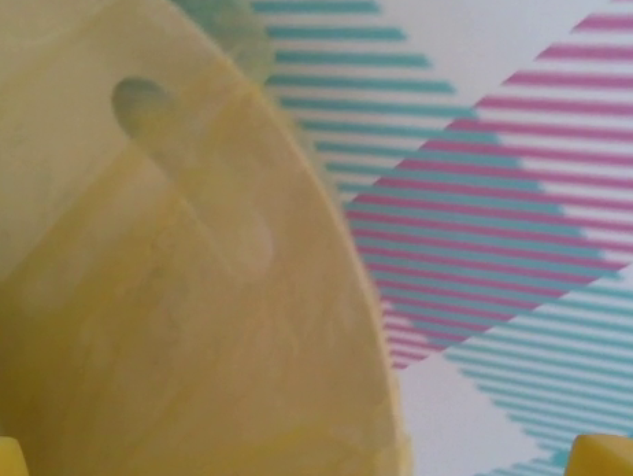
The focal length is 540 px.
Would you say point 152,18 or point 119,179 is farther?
point 119,179

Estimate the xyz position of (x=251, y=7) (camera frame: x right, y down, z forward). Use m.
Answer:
(-0.024, -0.083, 0.196)

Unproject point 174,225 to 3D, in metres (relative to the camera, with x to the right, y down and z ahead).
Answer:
(-0.058, -0.005, 0.217)

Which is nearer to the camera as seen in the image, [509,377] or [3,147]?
[3,147]

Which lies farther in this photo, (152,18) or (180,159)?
(180,159)

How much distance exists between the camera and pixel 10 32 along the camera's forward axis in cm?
17.8

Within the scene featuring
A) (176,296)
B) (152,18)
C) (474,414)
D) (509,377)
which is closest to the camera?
(152,18)

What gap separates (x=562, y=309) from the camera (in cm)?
23.0

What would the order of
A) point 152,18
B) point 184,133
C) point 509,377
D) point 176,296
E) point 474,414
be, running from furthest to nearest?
point 474,414, point 509,377, point 176,296, point 184,133, point 152,18

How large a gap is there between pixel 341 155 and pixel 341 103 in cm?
2.2

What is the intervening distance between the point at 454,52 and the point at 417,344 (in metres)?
0.140

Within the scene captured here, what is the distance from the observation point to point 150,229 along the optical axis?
222mm

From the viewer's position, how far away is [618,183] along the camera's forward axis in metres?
0.194

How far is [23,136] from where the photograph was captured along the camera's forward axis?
0.680 feet

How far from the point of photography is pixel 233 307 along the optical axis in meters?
0.204

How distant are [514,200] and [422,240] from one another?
1.60 inches

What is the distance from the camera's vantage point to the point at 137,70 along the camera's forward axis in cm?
18.8

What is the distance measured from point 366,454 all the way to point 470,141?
0.384 ft

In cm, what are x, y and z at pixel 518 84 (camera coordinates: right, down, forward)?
(6.8, -5.1, 18.5)

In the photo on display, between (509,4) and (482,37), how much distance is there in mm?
12

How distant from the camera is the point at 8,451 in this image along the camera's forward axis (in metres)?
0.084

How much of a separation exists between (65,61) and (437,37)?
0.129m

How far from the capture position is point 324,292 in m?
0.177
